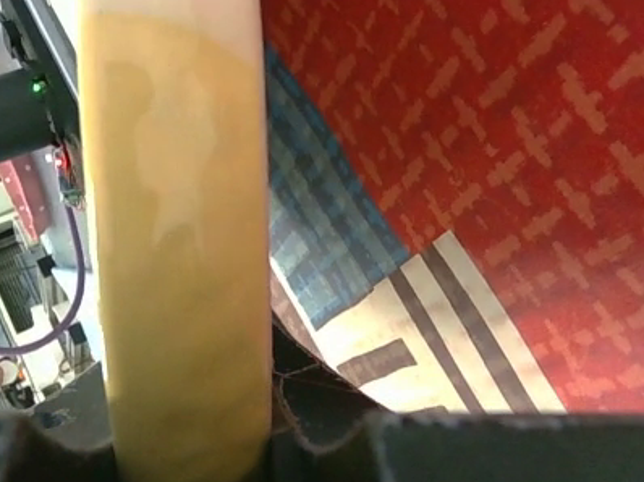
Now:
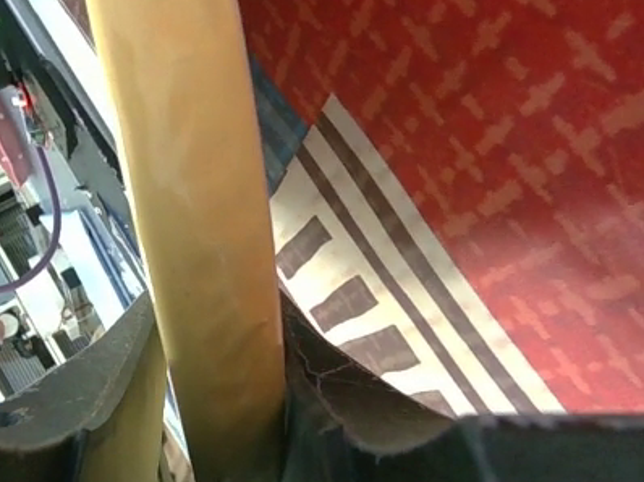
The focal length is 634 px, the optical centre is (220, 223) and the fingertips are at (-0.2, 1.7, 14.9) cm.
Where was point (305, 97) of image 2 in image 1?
[413, 227]
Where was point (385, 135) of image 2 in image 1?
[509, 282]
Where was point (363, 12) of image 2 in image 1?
[508, 165]
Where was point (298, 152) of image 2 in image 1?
[392, 275]
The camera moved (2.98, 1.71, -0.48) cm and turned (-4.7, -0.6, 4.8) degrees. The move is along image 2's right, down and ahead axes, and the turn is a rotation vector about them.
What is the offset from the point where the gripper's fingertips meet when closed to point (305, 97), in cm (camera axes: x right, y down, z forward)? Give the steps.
Same point in image 1: (413, 227)
Lens distortion: small
With the camera's turn undone = (413, 227) rotated by (4.7, 0.6, -4.8) degrees = (419, 158)
Shift in x = 419 - 305 = 114 px
Pixels from centre = 419 - 220 = 199 px
Depth = (focal length * move right - pixels from centre * move ahead) / shift = (634 * 2.98 - 199 * (-0.48)) / 114 = (1889.32 - (-95.52)) / 114 = 1984.84 / 114 = 17.4 cm
Right of the camera = (x - centre x) * depth / focal length = (305 - 220) * 17.4 / 634 = 2.3 cm
Down from the camera = (y - centre y) * depth / focal length = (97 - 223) * 17.4 / 634 = -3.5 cm
Offset = (right, down, depth) - fingertips = (2.3, -3.5, 17.4) - (-0.2, 1.7, 14.9) = (2.5, -5.2, 2.5) cm
Is that point where the fingertips would close? no
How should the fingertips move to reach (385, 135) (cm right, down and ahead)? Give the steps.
Same point in image 1: (509, 282)
Lens distortion: small
With the camera's turn undone = (509, 282) rotated by (4.7, 0.6, -4.8) degrees = (518, 205)
Shift in x = 518 - 385 = 133 px
Pixels from centre = 518 - 220 = 298 px
Depth = (focal length * move right - pixels from centre * move ahead) / shift = (634 * 2.98 - 298 * (-0.48)) / 133 = (1889.32 - (-143.04)) / 133 = 2032.36 / 133 = 15.3 cm
Right of the camera = (x - centre x) * depth / focal length = (385 - 220) * 15.3 / 634 = 4.0 cm
Down from the camera = (y - centre y) * depth / focal length = (135 - 223) * 15.3 / 634 = -2.1 cm
Offset = (right, down, depth) - fingertips = (4.0, -2.1, 15.3) - (-0.2, 1.7, 14.9) = (4.2, -3.8, 0.4) cm
Is that point where the fingertips would close? no
